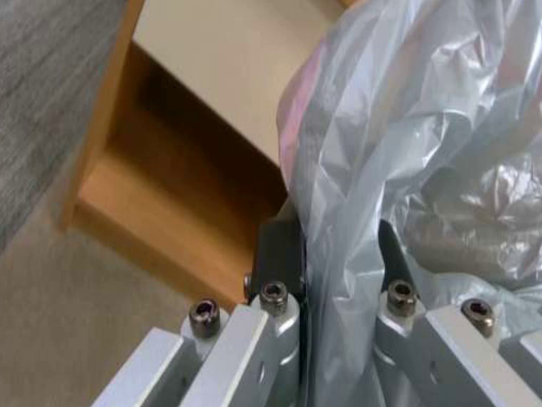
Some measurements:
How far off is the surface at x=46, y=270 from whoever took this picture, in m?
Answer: Somewhere near 0.461 metres.
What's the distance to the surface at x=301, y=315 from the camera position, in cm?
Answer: About 10.0 centimetres from the camera.
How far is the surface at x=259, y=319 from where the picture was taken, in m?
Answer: That's 0.086 metres.
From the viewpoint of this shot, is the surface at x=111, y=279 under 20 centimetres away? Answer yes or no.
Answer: No
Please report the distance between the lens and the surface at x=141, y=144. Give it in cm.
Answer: That's 55.9 centimetres.
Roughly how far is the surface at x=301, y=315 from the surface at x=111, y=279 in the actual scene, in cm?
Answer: My estimate is 47.3 centimetres.
